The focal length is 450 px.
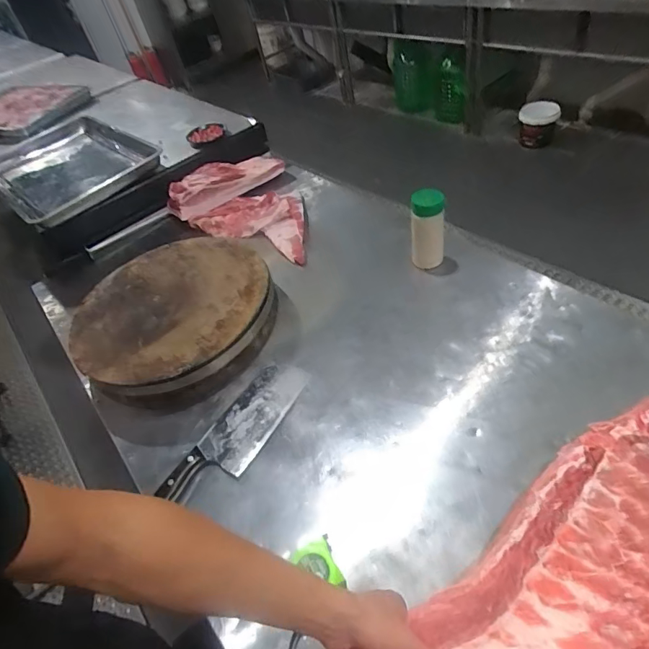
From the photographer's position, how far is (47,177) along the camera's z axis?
144.9 centimetres

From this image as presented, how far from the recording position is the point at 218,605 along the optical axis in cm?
38.2

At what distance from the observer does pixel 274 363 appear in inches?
32.24

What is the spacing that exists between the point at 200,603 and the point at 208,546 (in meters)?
0.047

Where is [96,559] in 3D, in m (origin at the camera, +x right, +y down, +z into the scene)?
(-0.166, 0.171, 0.324)

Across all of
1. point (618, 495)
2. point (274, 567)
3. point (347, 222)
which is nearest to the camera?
point (274, 567)

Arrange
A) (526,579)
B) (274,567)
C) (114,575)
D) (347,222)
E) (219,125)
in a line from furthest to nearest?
(219,125) → (347,222) → (526,579) → (274,567) → (114,575)

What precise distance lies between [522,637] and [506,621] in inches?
0.72

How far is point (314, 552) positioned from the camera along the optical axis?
1.815ft

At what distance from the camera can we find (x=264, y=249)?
1.051 metres

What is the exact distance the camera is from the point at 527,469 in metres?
0.606

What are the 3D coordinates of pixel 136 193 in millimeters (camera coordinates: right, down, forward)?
(-505, -352, 1201)

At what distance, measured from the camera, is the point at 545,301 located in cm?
80.9

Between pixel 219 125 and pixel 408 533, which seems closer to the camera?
pixel 408 533

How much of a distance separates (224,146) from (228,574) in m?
1.207

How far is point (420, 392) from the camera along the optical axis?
73.4cm

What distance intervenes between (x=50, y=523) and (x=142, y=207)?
1078mm

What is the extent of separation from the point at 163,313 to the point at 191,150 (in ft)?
2.073

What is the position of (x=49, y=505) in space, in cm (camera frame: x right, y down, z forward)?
(-18.7, 12.3, 30.3)

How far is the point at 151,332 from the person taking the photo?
0.843 metres

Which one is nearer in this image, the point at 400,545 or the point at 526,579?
the point at 526,579

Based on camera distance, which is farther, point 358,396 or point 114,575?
point 358,396

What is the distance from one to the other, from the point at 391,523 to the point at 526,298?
1.571 ft
